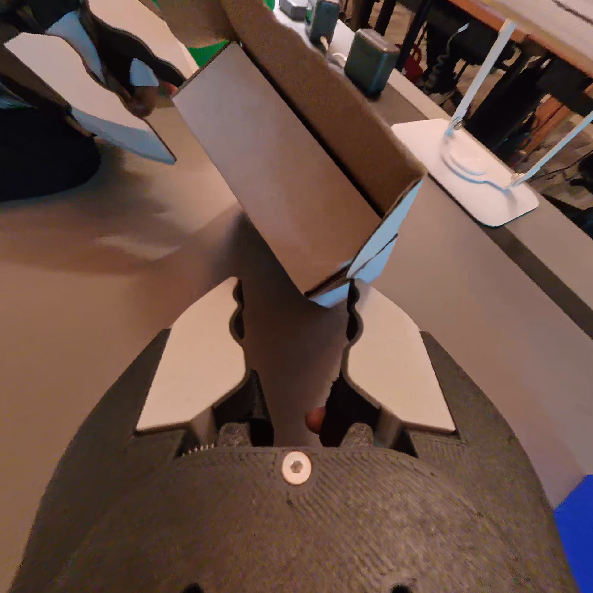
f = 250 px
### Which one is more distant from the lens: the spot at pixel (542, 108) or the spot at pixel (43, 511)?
the spot at pixel (542, 108)

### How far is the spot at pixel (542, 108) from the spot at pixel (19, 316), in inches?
113.0 inches

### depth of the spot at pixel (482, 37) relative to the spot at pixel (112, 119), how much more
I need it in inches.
41.4 inches

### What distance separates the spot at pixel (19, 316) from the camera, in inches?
6.6 inches

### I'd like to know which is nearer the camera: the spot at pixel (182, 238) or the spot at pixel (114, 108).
the spot at pixel (114, 108)

